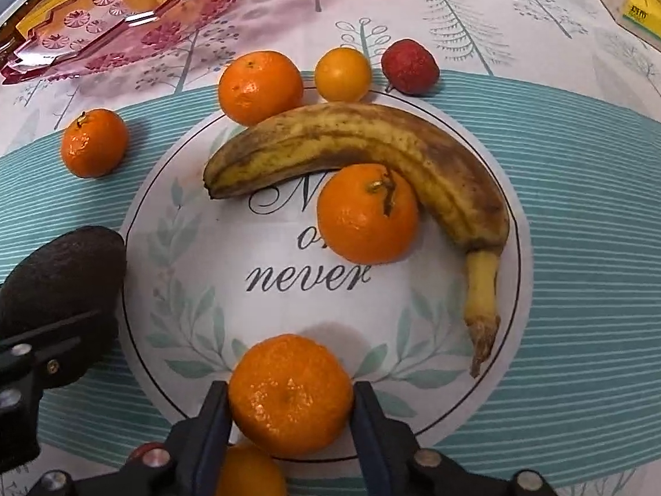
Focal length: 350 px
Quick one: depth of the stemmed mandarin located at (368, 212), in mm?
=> Roughly 118 millimetres
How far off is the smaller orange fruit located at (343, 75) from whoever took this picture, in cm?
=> Roughly 15.2 centimetres
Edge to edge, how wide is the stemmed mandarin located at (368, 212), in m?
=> Roughly 0.039 metres
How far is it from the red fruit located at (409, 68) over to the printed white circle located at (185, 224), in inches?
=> Roughly 5.6 inches
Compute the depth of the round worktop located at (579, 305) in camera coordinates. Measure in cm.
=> Roughly 12.1 centimetres
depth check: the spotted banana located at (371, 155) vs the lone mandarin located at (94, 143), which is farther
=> The lone mandarin
